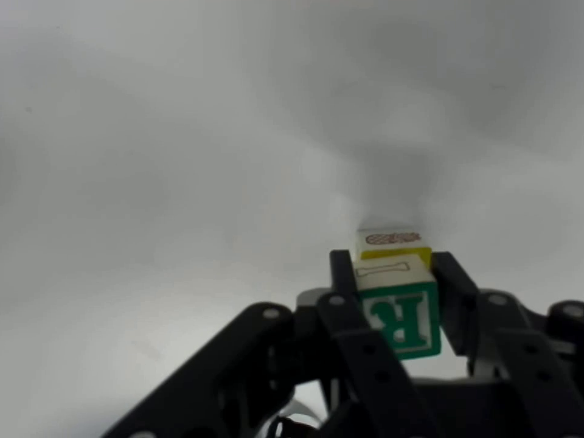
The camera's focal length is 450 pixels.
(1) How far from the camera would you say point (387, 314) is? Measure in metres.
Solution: 0.153m
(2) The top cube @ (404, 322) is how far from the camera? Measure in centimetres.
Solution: 15.2cm
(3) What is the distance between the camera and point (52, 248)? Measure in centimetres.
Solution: 22.8cm
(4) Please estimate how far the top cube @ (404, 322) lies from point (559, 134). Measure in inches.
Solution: 4.6in
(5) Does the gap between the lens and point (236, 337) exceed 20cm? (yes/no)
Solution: No
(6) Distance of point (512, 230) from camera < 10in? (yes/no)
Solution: Yes
